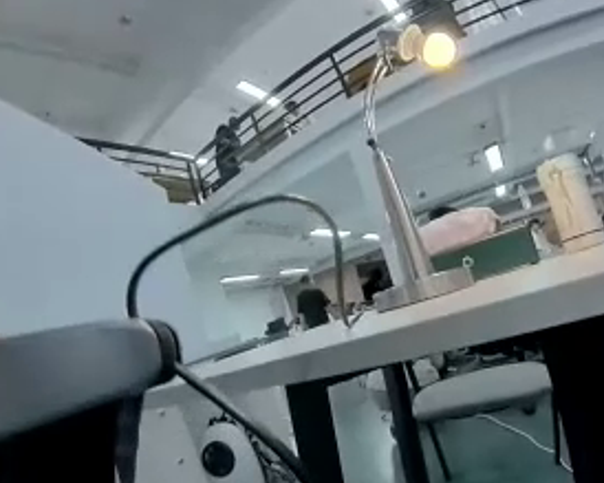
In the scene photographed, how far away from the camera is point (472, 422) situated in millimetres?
1447

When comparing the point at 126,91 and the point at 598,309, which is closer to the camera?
the point at 598,309

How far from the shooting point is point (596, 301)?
106 millimetres

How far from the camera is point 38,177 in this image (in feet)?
5.69

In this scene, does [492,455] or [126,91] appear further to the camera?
[126,91]

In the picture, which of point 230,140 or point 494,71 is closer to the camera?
point 494,71

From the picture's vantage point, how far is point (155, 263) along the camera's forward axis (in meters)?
2.15

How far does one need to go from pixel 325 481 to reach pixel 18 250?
1.92 m

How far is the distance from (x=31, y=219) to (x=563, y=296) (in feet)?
7.14

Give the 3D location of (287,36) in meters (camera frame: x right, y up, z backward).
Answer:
(-0.250, 3.439, -5.520)

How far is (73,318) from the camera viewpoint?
1.57 m

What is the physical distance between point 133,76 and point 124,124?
91.6 centimetres

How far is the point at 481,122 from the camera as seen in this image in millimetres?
3682

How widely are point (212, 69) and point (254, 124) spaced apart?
1329 mm

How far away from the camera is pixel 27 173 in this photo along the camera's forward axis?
1.69 meters

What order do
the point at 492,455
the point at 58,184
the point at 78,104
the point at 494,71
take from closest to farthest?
the point at 492,455
the point at 58,184
the point at 494,71
the point at 78,104

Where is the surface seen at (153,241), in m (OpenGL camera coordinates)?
(-1.001, 0.033, -2.216)

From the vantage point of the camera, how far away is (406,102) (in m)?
3.18

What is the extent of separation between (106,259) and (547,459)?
7.943ft

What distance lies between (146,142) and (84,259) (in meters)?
4.89

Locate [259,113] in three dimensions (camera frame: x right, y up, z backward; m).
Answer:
(-0.819, 2.485, -6.616)

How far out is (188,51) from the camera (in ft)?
16.62

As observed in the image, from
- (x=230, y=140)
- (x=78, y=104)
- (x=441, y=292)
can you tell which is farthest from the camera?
(x=78, y=104)
